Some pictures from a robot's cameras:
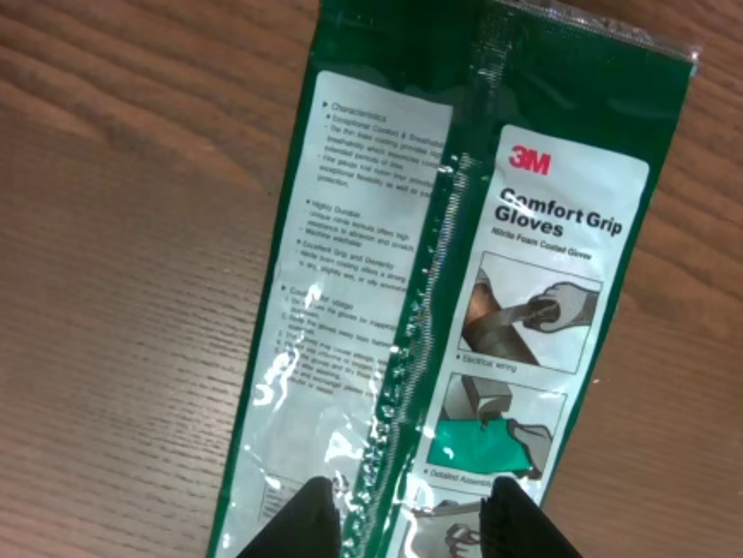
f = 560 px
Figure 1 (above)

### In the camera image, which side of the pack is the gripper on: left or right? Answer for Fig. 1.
Left.

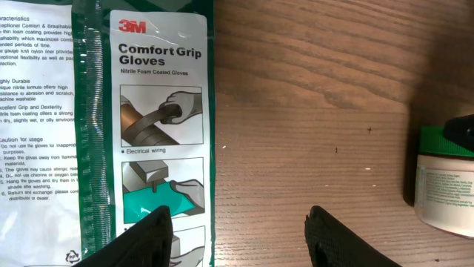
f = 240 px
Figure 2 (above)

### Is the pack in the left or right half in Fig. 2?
Left.

